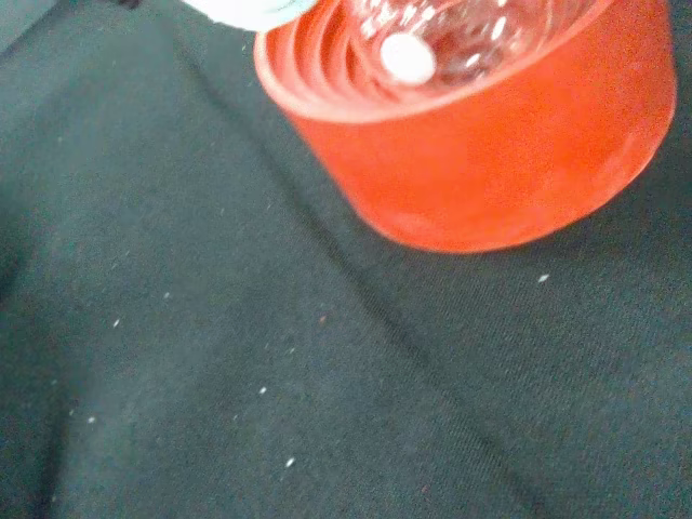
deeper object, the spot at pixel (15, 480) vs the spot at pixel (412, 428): spot at pixel (15, 480)
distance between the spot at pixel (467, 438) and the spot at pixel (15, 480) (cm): 12.8
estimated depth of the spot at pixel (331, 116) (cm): 13.8
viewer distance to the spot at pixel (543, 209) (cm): 14.9
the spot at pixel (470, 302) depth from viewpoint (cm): 15.5
